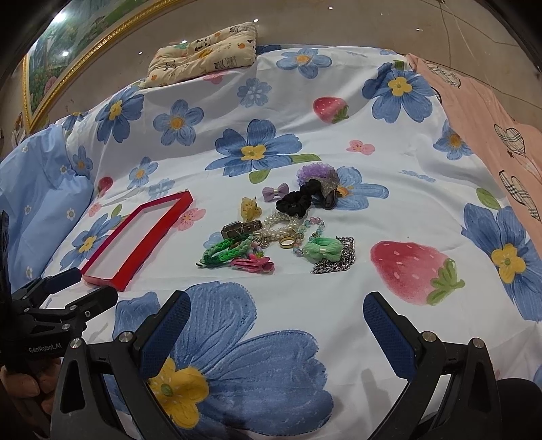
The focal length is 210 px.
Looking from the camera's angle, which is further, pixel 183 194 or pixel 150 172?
pixel 150 172

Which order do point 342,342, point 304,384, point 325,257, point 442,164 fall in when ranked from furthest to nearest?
point 442,164, point 325,257, point 342,342, point 304,384

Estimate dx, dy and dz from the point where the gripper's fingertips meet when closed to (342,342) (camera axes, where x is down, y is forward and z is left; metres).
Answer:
(0.058, 0.026, -0.057)

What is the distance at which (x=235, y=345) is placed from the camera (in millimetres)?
167

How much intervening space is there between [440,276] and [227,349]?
237 mm

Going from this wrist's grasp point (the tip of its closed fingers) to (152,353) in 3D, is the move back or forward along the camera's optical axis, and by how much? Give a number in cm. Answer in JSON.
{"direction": "back", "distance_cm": 6.4}

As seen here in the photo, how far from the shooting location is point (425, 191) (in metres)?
0.323

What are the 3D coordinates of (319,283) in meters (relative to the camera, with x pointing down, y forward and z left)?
(0.055, 0.218, -0.048)

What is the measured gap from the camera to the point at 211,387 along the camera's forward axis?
0.464ft

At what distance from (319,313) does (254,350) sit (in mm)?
69

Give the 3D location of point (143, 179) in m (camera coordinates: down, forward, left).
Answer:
(-0.187, 0.614, 0.463)

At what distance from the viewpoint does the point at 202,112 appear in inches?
22.83

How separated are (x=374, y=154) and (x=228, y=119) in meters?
0.458

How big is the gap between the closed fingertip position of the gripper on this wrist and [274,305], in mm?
83

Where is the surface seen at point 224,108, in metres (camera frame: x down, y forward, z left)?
(-0.405, 0.583, 0.166)

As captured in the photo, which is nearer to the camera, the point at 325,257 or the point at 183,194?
the point at 325,257

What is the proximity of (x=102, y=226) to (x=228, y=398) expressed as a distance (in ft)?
2.178

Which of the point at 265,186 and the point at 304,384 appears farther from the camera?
the point at 265,186

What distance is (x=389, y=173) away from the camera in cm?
37.5

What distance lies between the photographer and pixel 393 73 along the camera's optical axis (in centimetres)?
44.9

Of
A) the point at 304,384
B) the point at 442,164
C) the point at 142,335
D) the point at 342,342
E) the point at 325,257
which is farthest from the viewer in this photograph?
the point at 442,164

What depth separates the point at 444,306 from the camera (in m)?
0.150

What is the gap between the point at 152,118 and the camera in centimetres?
55.3

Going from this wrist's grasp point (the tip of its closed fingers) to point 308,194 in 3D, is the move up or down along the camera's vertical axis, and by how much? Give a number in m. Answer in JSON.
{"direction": "up", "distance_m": 0.098}

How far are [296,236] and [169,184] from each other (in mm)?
478

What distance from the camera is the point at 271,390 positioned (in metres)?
0.134

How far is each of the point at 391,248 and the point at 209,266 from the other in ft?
0.804
